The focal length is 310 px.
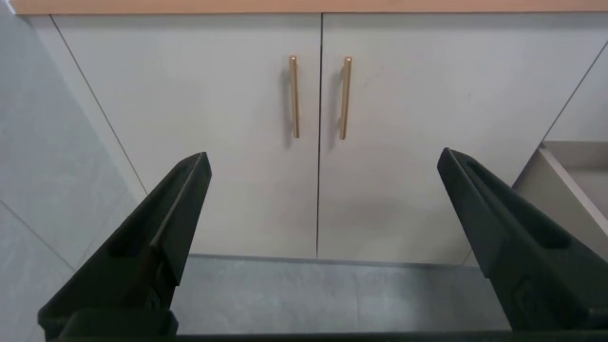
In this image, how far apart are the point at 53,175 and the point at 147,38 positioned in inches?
10.98

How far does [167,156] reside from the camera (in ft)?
1.907

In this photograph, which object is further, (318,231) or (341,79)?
(318,231)

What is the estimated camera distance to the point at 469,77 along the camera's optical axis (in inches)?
17.91

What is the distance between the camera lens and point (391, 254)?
802 mm

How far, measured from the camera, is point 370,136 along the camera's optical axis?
21.17 inches

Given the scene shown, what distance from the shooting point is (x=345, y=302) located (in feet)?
2.825

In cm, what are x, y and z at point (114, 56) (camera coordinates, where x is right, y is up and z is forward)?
(-27.4, 16.9, 44.6)

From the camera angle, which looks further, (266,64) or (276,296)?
(276,296)

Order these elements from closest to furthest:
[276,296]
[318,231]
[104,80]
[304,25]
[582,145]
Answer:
[304,25] → [104,80] → [582,145] → [318,231] → [276,296]

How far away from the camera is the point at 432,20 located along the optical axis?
39.8cm

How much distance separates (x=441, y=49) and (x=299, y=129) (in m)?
0.244

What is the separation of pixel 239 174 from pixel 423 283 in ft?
2.113

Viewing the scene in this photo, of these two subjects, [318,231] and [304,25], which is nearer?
[304,25]

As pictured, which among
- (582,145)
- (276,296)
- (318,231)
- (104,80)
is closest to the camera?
(104,80)

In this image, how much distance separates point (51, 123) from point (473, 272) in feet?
3.553

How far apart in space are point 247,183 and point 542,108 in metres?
0.533

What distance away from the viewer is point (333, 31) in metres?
0.413

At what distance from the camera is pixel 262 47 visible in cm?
43.1

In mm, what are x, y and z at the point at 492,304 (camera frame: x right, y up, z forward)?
(531, -369, 849)

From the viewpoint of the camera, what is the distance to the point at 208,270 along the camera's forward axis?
3.019 ft

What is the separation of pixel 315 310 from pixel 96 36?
778 mm

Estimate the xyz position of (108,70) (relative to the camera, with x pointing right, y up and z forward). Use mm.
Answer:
(-292, 154, 462)
